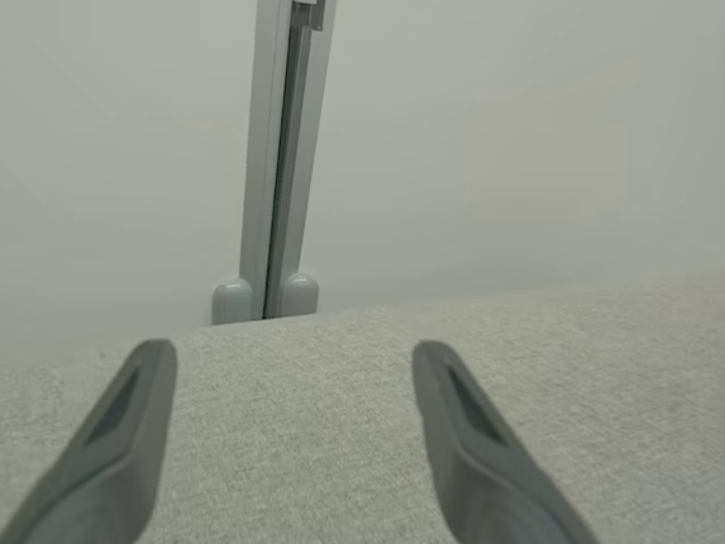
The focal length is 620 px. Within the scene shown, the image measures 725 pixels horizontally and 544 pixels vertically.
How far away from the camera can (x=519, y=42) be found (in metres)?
0.631

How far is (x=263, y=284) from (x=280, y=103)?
0.570 feet

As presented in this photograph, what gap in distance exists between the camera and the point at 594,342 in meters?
0.315

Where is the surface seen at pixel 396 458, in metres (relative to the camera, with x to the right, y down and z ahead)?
(0.012, 0.066, 0.217)

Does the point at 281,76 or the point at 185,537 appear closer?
the point at 185,537

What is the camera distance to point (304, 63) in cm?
55.1

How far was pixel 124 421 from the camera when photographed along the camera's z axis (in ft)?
0.257

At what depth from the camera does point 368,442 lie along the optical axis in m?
0.224

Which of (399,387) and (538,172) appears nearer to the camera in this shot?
(399,387)

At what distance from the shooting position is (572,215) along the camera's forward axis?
77.2cm

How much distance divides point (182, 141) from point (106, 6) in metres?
0.114

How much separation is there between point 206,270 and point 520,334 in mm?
350

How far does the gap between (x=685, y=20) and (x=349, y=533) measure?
28.50 inches

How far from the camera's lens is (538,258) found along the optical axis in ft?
2.567

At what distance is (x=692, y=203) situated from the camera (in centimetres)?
85.8

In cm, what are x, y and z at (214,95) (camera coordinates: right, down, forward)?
(-12.3, -14.7, 51.8)

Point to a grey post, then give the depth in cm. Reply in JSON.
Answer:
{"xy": [284, 95], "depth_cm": 57.4}

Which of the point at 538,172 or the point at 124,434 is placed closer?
the point at 124,434
